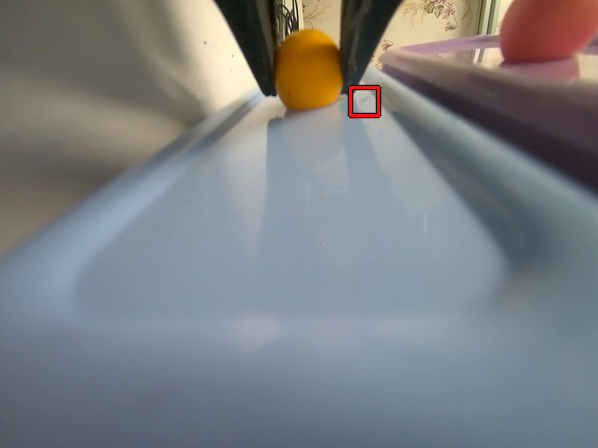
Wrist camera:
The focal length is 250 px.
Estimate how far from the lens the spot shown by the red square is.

Roughly 9.7cm.

